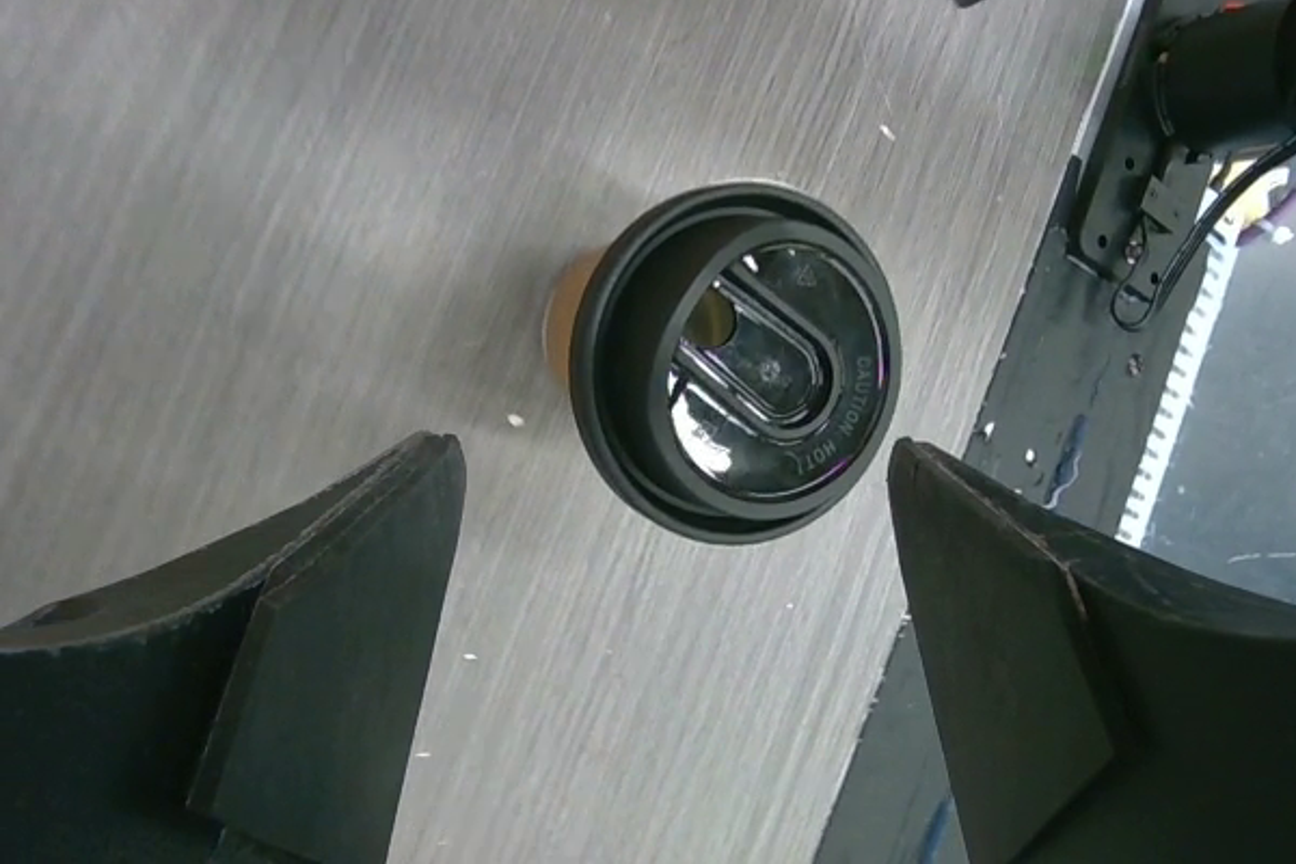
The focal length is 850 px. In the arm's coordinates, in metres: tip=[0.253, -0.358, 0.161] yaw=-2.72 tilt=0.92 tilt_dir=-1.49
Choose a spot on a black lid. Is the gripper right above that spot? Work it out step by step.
Black lid: at (737, 325)
Where the gripper would land: (594, 427)
Error right in the picture ~ 0.032 m
Error up in the picture ~ 0.023 m
Picture right, in the arm's axes = (cos(yaw), sin(yaw)) = (cos(-2.72), sin(-2.72)) = (-0.912, -0.409)
Picture up, in the arm's axes = (-sin(yaw), cos(yaw)) = (0.409, -0.912)
Move = error right * picture right + error up * picture up = 0.032 * (-0.912, -0.409) + 0.023 * (0.409, -0.912) = (-0.020, -0.034) m
New position = tip + move = (0.253, -0.358) + (-0.020, -0.034) = (0.233, -0.392) m
Length of the move = sqrt((-0.020)**2 + (-0.034)**2) = 0.039 m
Lined up (within 0.02 m)? 0.039 >= 0.02, so no
